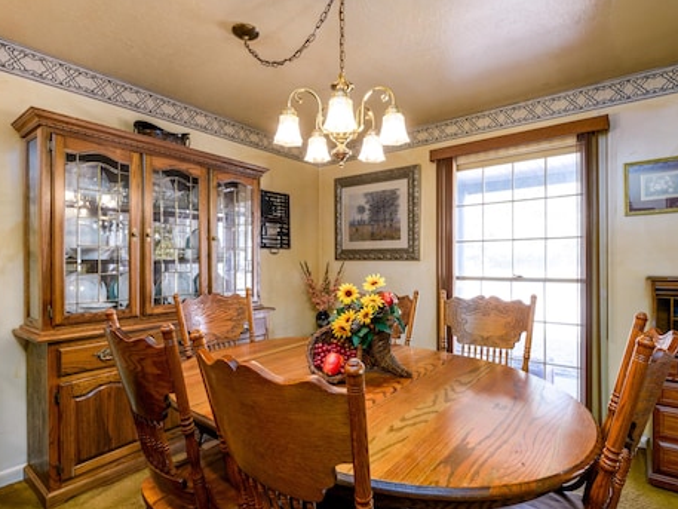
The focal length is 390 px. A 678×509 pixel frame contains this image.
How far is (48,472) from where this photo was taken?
1982mm

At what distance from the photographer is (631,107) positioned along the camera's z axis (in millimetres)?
2640

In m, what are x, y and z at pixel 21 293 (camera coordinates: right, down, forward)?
(-1.86, 0.23, 2.23)

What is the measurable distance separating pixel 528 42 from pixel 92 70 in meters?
2.67

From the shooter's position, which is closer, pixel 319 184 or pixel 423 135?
pixel 423 135

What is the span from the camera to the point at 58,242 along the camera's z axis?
2065 mm

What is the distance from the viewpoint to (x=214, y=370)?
32.9 inches

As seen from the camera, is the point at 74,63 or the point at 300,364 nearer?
the point at 300,364

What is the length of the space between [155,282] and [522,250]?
2.70m

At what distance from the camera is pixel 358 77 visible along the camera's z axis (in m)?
2.63

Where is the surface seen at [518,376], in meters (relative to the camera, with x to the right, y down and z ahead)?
(0.74, 0.51, 1.59)

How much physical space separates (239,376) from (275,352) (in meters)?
1.21

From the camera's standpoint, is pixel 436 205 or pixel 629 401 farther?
pixel 436 205

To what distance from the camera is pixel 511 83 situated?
2.74 m

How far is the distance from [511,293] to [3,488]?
353 centimetres

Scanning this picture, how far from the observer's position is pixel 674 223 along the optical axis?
2488mm

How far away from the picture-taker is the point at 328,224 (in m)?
4.13

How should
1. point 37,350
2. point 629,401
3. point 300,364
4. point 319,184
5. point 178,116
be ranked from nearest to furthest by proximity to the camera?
point 629,401 < point 300,364 < point 37,350 < point 178,116 < point 319,184

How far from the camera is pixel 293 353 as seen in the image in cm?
192

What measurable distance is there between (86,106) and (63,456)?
2.09 meters

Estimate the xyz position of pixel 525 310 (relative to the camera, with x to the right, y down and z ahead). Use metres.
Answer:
(0.96, 0.29, 1.99)

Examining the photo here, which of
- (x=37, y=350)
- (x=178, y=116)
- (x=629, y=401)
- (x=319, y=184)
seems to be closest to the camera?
(x=629, y=401)

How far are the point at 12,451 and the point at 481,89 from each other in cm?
376
